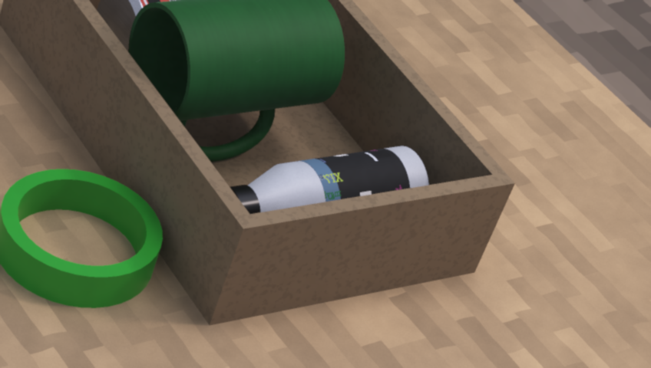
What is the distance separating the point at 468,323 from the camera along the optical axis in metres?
1.188

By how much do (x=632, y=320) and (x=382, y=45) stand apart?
241 mm

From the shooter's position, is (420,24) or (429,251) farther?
(420,24)

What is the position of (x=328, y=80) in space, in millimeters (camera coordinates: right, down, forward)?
(2, -65, 1213)

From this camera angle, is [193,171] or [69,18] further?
[69,18]

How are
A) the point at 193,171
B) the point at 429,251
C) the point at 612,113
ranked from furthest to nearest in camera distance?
the point at 612,113
the point at 429,251
the point at 193,171

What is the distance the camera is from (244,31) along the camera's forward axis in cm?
117.1

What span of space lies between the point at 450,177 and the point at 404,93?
67 mm

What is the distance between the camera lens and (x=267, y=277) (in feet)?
3.660

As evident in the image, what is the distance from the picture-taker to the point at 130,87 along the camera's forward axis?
45.53 inches

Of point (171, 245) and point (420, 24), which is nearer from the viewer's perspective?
point (171, 245)

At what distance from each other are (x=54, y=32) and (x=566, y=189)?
1.215ft

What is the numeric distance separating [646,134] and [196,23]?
417mm

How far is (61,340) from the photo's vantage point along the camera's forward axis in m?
1.071

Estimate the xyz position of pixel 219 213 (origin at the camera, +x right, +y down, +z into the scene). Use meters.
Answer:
(-0.060, 0.017, 1.091)

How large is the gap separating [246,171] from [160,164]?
0.109 meters

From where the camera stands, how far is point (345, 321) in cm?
115.5

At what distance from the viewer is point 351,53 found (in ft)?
4.233

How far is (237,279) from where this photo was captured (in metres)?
1.101

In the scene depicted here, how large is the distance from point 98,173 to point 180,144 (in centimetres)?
9.8

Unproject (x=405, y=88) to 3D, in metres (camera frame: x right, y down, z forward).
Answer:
(0.052, -0.062, 1.247)

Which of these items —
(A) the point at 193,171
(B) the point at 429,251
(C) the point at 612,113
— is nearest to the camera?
(A) the point at 193,171

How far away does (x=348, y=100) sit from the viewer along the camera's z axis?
4.265ft
